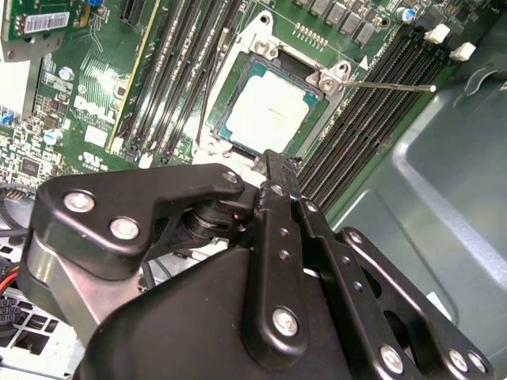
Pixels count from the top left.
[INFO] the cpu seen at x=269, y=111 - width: 44 mm.
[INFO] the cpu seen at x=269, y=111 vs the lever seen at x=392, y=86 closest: The lever.
